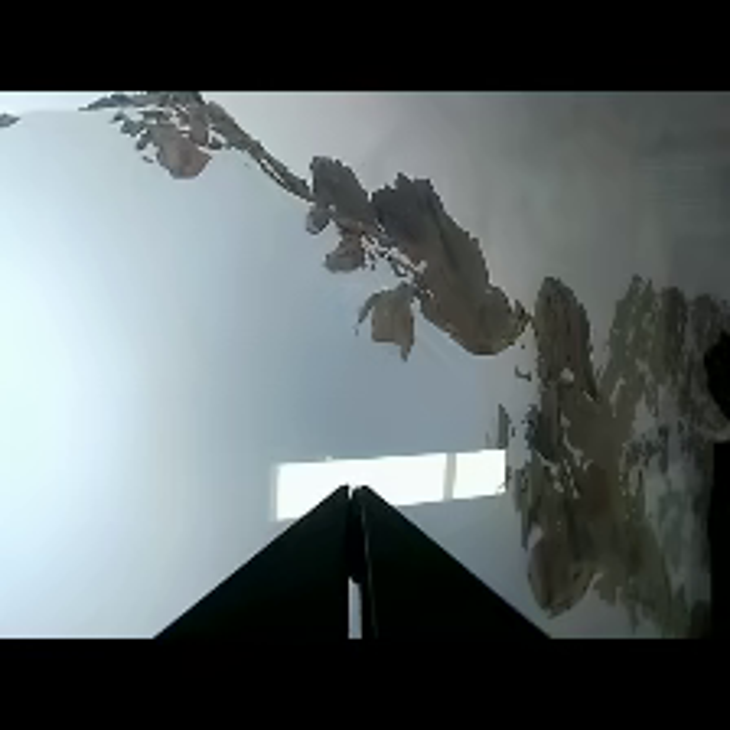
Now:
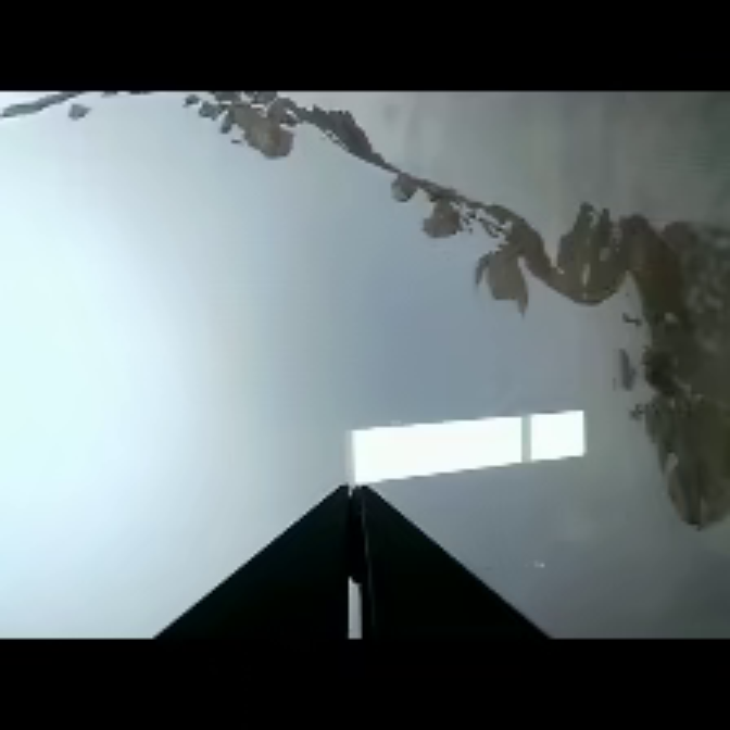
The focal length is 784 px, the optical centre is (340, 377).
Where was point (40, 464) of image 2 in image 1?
out of view
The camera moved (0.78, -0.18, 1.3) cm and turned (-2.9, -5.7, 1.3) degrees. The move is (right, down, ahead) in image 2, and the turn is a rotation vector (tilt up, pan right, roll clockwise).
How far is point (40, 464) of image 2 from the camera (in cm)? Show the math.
Match in image 1: out of view, so can't triangulate
Depth ≈ 39.2 cm
